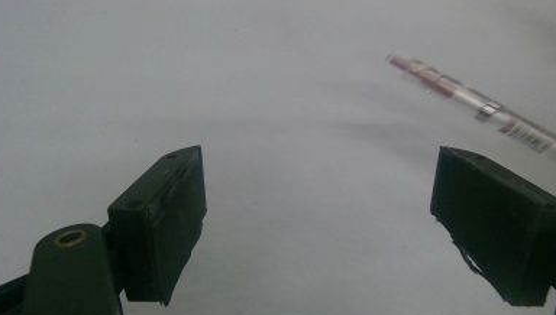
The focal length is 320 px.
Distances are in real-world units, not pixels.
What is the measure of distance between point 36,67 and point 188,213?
0.155 metres

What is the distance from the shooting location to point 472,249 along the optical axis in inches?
3.25

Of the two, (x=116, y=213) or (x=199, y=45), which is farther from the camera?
(x=199, y=45)

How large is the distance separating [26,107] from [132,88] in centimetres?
4.9

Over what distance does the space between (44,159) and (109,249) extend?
0.109 m

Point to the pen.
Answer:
(479,110)

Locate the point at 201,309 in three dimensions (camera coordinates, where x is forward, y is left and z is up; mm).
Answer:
(120, 29, -58)

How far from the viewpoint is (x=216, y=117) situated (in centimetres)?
17.6

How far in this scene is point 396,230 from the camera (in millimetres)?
154

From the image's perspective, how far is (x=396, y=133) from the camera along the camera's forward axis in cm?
19.3

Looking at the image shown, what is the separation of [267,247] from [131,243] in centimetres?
8.0

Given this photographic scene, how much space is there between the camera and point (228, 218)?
0.143 meters

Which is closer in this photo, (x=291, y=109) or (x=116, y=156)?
(x=116, y=156)

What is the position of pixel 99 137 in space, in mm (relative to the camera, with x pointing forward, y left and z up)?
(156, 87, 10)

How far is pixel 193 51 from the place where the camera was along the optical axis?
0.204 meters

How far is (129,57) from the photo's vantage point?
19.1 cm

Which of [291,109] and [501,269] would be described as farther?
[291,109]

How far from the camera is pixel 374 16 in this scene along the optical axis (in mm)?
274
